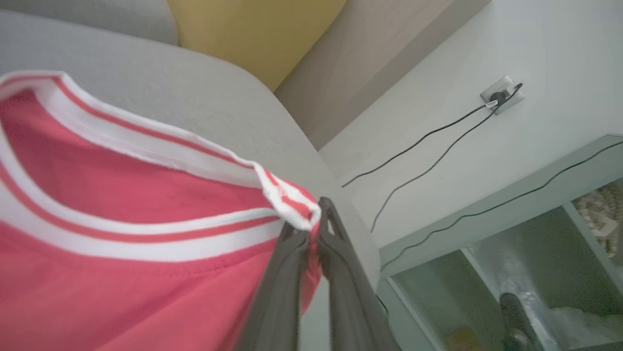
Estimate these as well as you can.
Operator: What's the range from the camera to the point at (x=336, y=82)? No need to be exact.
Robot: 27 inches or so.
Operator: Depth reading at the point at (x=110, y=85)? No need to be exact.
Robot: About 10 inches from the camera.
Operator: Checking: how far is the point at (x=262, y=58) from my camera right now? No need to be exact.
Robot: I'd estimate 25 inches.
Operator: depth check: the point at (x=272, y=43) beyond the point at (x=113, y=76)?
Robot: yes
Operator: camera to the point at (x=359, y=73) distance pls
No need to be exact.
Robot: Depth: 26 inches.
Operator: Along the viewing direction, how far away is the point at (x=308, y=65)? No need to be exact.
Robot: It's about 28 inches away.
